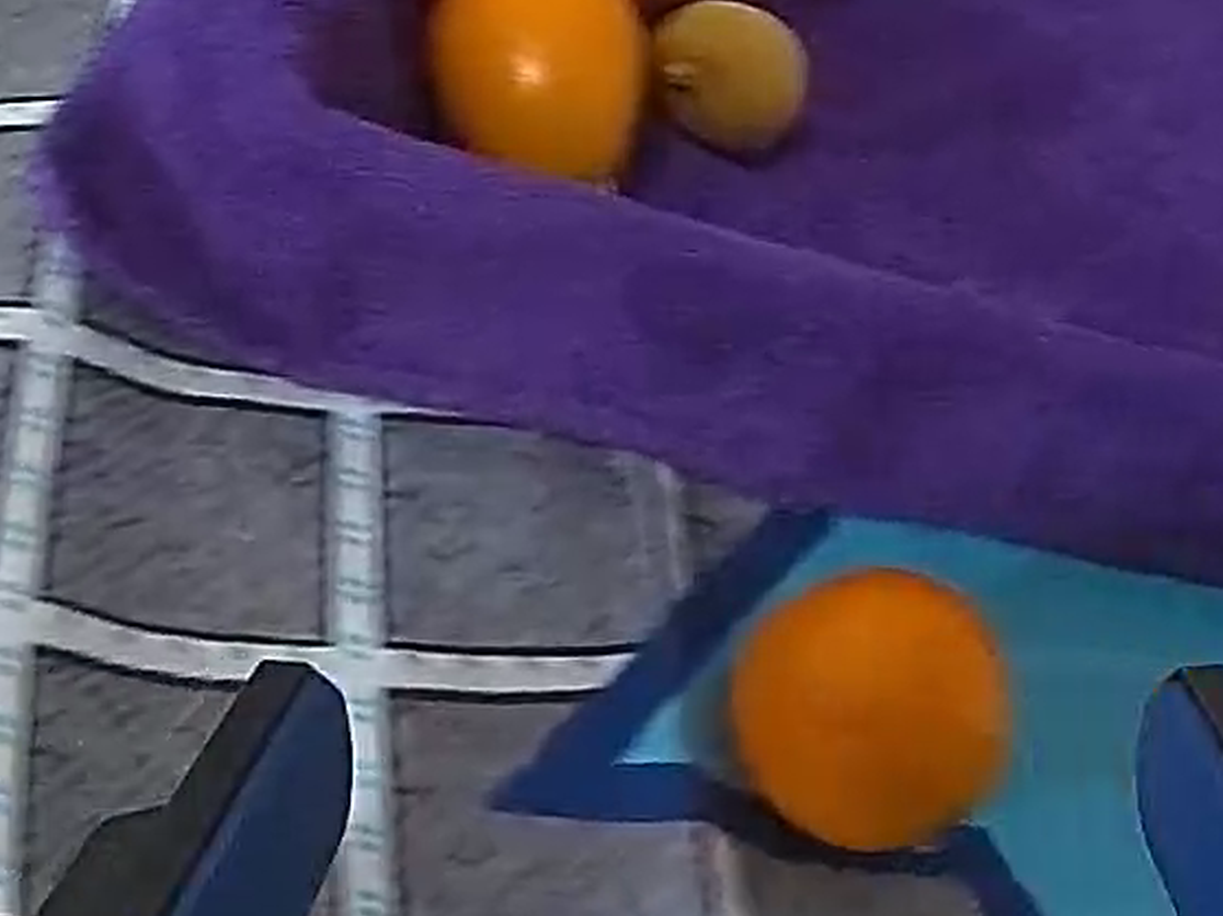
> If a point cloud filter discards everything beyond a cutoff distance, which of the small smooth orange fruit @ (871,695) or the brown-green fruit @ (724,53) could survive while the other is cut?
the small smooth orange fruit
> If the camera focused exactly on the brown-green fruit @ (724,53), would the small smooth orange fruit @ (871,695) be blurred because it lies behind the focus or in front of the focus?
in front of the focus
